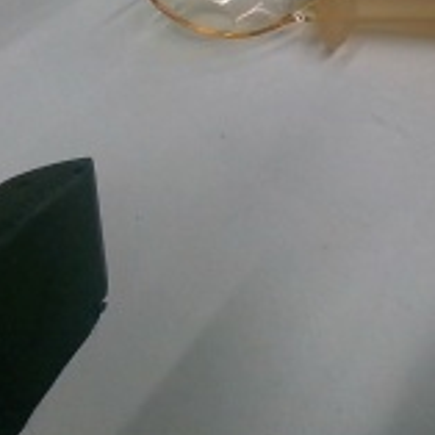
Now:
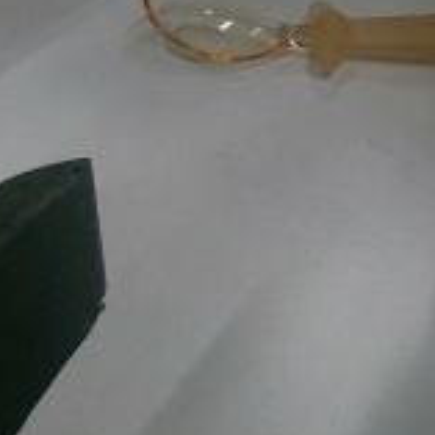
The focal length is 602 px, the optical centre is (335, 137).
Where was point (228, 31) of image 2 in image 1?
[229, 7]
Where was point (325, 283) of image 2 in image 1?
[331, 267]
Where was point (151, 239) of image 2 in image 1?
[151, 223]
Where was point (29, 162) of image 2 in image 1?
[25, 145]
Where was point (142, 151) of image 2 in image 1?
[142, 132]
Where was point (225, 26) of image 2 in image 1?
[226, 1]
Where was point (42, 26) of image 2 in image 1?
[38, 4]
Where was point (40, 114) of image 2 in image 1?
[36, 96]
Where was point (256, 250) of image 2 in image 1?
[259, 234]
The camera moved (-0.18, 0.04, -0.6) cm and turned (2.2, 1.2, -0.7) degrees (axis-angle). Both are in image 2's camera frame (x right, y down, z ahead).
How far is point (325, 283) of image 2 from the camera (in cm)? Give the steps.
Match in image 1: (331, 267)
Lens distortion: small
Corrected for the turn = (331, 267) rotated by (-2.2, -1.2, 0.7) degrees = (317, 291)
Disparity in x = 317 − 325 = -8 px, too small to triangulate
Estimated depth ≈ 13.9 cm
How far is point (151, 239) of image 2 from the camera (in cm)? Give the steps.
Match in image 1: (151, 223)
Lens distortion: small
Corrected for the turn = (151, 223) rotated by (-2.2, -1.2, 0.7) degrees = (135, 245)
Disparity in x = 135 − 151 = -16 px
Pixels from centre = 135 − 335 = -200 px
Depth = (focal length × move right − pixels from centre × move ahead) / disparity = (602 × (-0.18) − (-200) × (-0.6)) / (-16) = (-108.36 − 120) / (-16) = -228.36 / (-16) = 14.3 cm
